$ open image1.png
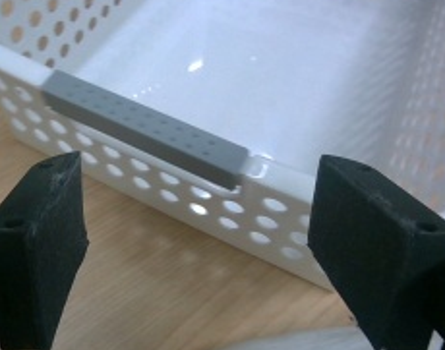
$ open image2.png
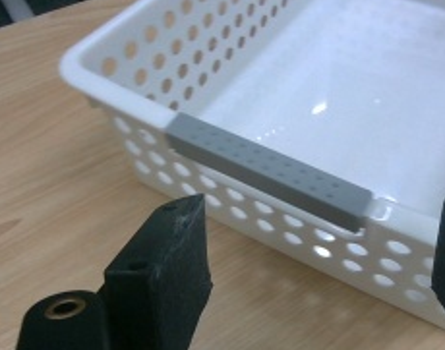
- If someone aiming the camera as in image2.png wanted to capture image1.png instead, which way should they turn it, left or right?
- Right.
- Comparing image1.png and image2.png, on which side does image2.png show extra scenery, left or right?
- Left.
